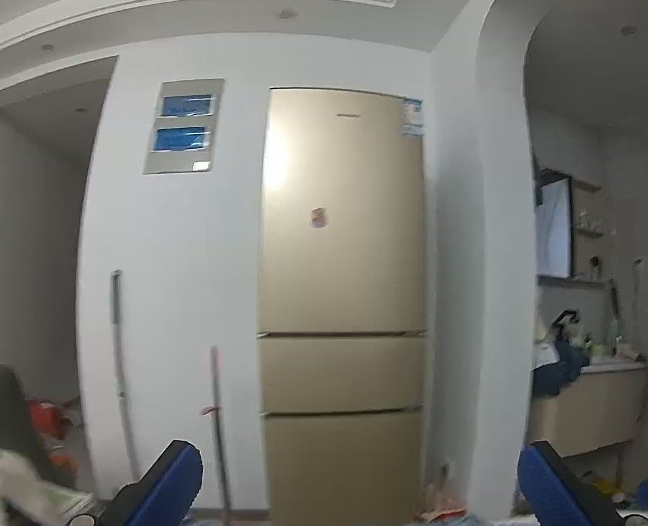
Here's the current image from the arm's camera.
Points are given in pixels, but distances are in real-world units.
Calculate the distance from the spot at pixel (262, 476) to the spot at pixel (43, 368). 7.9 ft
I need the actual distance from the spot at pixel (578, 216) to the spot at pixel (499, 52), not the on-screen one. 3.5 ft
what is distance between the spot at pixel (530, 242) and the spot at pixel (275, 436) 3.9 ft
Along the viewing direction, how far away is the spot at pixel (578, 216)? 6.0 ft
